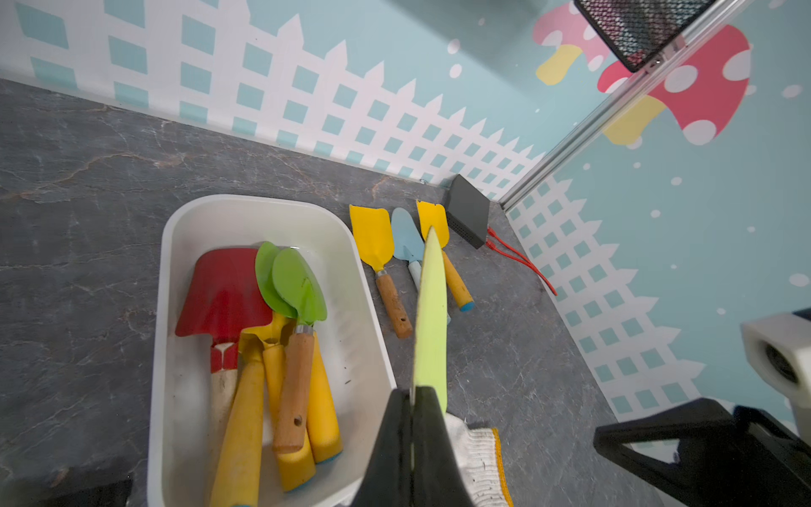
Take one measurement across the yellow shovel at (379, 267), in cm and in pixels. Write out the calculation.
Actual span ≈ 16.6 cm
Edge pixels: (367, 208), (391, 322)
Span in the image = √((391 - 367)² + (322 - 208)²) = 116 px
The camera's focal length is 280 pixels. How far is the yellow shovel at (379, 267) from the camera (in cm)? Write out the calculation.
Depth = focal length × actual span / span in the image = 280 × 16.6 / 116 = 40.1 cm
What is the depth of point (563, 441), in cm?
42.4
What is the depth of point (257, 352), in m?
0.243
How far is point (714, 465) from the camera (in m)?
0.175
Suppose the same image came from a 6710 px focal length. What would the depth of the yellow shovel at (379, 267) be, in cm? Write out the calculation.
Depth = focal length × actual span / span in the image = 6710 × 16.6 / 116 = 960.2 cm
